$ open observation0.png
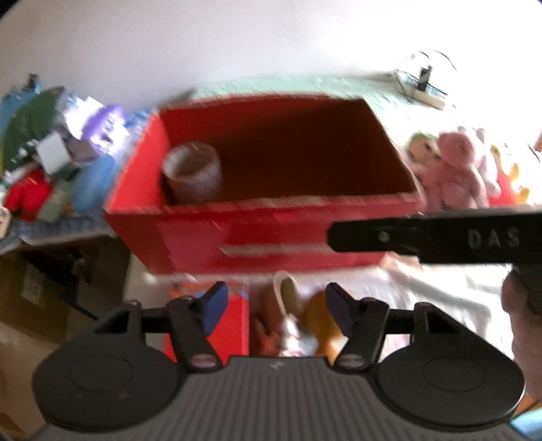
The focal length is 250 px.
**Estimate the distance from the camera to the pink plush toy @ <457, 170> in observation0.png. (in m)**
The camera is 0.272 meters from the pink plush toy @ <457, 170> in observation0.png.

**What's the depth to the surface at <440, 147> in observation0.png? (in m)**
About 0.287 meters from the camera.

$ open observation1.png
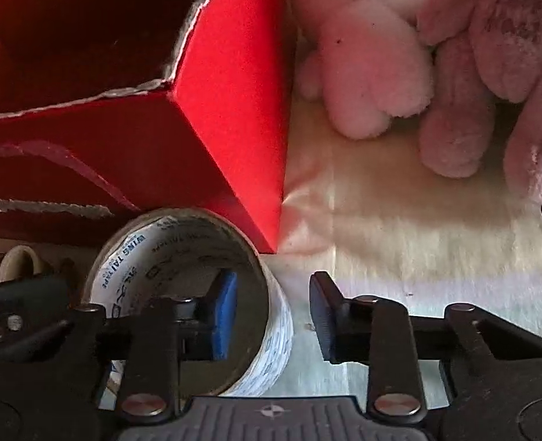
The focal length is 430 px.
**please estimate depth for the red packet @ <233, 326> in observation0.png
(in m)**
Around 0.218 meters.

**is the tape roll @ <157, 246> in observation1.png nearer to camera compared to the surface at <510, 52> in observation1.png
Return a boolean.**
False

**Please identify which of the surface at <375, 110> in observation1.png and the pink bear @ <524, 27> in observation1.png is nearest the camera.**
The pink bear @ <524, 27> in observation1.png, it seems.

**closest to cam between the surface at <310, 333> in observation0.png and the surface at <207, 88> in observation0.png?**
That would be the surface at <310, 333> in observation0.png.

